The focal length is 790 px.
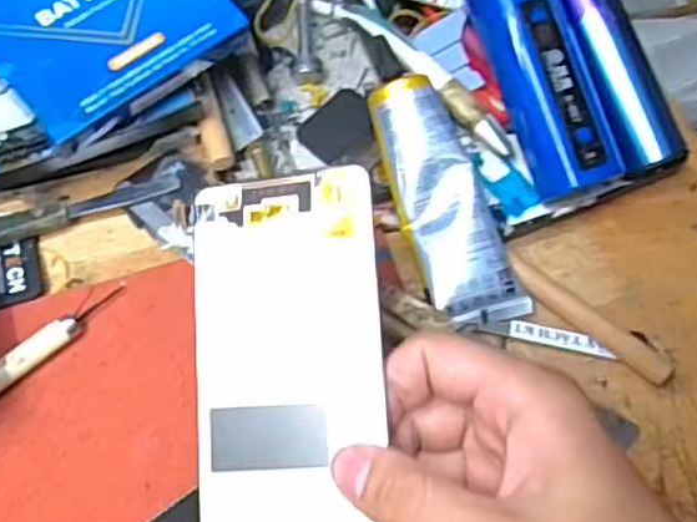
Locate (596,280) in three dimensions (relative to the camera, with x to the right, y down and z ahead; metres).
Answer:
(0.113, 0.009, 0.368)

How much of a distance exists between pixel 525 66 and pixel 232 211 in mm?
154

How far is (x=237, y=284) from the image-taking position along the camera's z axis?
29.0 cm

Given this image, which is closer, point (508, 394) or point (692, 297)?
point (508, 394)

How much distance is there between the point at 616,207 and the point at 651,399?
9.2 centimetres

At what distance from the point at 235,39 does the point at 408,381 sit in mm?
169

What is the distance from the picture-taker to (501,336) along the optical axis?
0.350 meters

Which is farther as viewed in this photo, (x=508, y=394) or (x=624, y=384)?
(x=624, y=384)

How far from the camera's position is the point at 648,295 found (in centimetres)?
36.5

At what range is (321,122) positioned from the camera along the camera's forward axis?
1.269 ft

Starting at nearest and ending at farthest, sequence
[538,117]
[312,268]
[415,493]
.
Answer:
[415,493] → [312,268] → [538,117]

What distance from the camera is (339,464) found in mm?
262

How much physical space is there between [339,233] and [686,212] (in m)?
0.194

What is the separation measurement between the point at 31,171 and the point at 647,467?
29.0 centimetres

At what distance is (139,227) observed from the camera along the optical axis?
1.178 ft

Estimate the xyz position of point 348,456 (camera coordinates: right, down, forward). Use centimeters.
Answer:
(0.0, 6.5, 26.2)

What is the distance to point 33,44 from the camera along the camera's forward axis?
0.318 metres

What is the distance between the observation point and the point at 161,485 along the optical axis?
1.027ft

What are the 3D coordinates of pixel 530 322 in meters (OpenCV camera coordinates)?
(0.081, 0.027, 0.357)

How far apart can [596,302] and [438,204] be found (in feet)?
0.281

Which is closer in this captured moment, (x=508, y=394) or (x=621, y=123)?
(x=508, y=394)

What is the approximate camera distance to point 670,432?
1.121ft

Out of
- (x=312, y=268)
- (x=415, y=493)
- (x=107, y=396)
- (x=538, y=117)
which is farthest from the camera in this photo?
(x=538, y=117)
